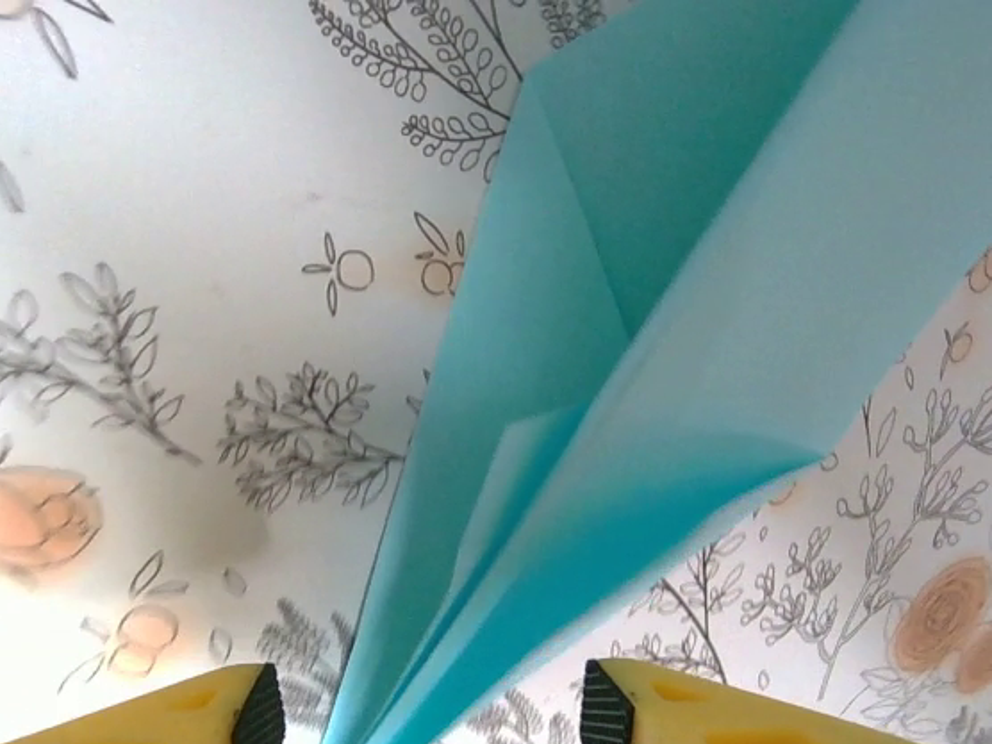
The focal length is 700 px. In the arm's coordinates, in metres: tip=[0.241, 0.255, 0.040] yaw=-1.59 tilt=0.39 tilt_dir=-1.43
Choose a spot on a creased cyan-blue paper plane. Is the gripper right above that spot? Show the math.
Creased cyan-blue paper plane: pixel (739, 197)
Spot straight below the gripper: (364, 574)
Offset right in the picture ≈ 0.068 m
Offset up in the picture ≈ 0.060 m
Picture right, in the arm's axes = (cos(yaw), sin(yaw)) = (cos(-1.59), sin(-1.59)) = (-0.019, -1.000)
Picture up, in the arm's axes = (-sin(yaw), cos(yaw)) = (1.000, -0.019)
Move = offset right · picture right + offset up · picture up = 0.068 · (-0.019, -1.000) + 0.060 · (1.000, -0.019) = (0.059, -0.069) m
New position = tip + move = (0.241, 0.255) + (0.059, -0.069) = (0.300, 0.186) m
Length of the move = √(0.059² + (-0.069)²) = 0.091 m
Lined up (within 0.02 m)? 0.091 ≥ 0.02, so no
